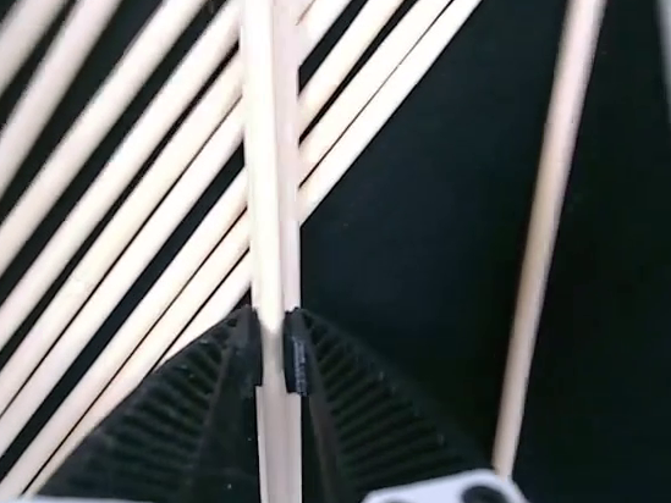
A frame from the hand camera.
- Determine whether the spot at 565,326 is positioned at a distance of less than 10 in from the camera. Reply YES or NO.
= YES
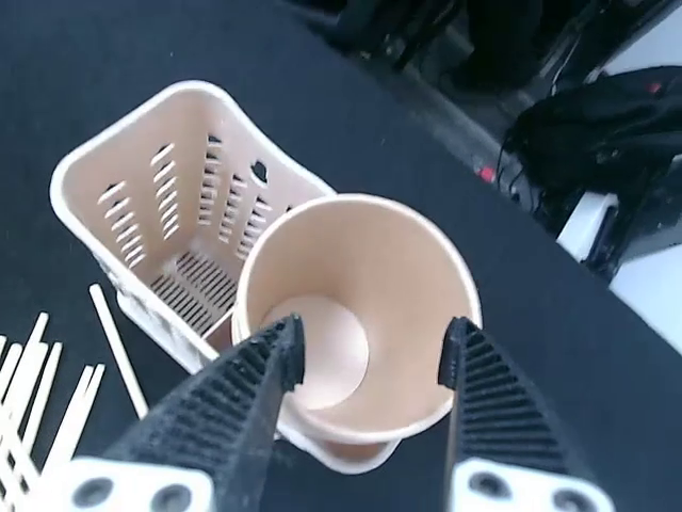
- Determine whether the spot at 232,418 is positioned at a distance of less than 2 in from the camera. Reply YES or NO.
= NO
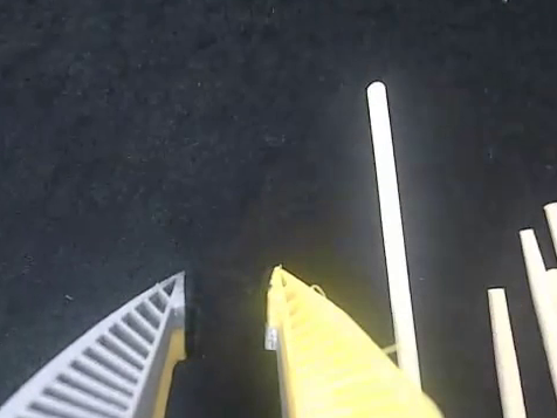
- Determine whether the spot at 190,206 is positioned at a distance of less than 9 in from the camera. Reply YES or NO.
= YES
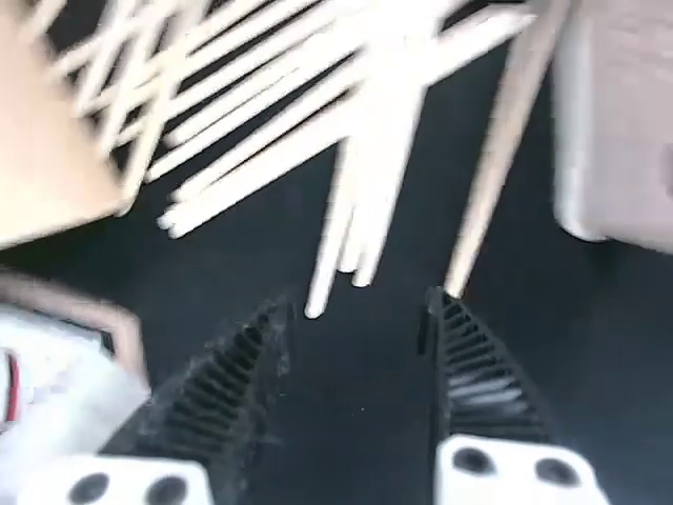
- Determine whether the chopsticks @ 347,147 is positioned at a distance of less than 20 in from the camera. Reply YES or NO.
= YES
